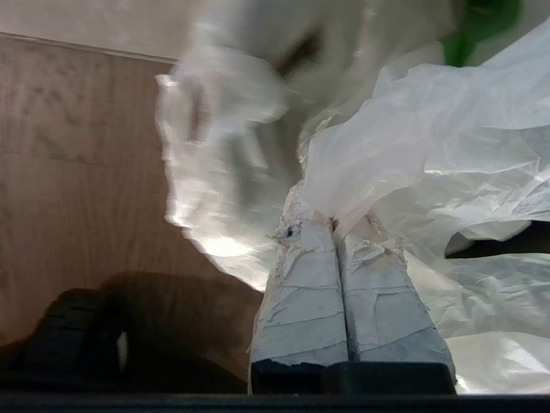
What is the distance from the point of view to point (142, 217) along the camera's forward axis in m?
0.467

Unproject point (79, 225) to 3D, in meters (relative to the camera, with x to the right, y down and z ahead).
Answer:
(-0.243, 0.024, 0.476)

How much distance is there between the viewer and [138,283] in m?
0.496

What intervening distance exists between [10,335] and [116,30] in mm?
441

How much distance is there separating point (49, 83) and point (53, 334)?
27.7cm

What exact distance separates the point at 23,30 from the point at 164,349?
424 mm

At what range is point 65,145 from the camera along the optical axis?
44.8 cm

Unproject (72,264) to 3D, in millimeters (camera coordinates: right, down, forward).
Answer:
(-262, 76, 494)

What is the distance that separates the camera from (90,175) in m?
0.457

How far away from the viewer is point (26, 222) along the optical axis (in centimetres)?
48.1

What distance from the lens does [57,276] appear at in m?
0.502

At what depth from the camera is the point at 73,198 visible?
467 mm

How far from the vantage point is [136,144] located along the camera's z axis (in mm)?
441

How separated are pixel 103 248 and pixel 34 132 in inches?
6.20

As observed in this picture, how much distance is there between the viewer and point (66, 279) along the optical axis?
1.647 ft

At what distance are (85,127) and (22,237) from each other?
0.173 meters

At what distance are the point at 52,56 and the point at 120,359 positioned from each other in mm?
357

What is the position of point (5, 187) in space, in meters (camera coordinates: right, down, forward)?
(-0.329, -0.023, 0.469)
